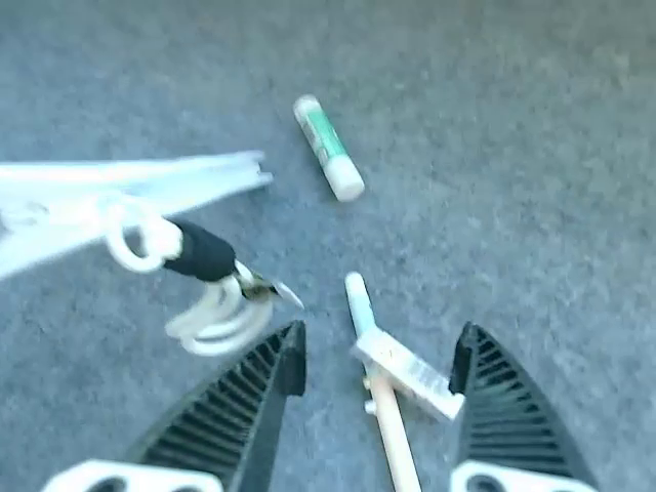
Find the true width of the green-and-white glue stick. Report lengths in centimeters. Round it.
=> 2
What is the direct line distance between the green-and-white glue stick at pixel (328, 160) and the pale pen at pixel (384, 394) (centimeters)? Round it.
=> 15
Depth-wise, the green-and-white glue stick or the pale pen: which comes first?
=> pale pen
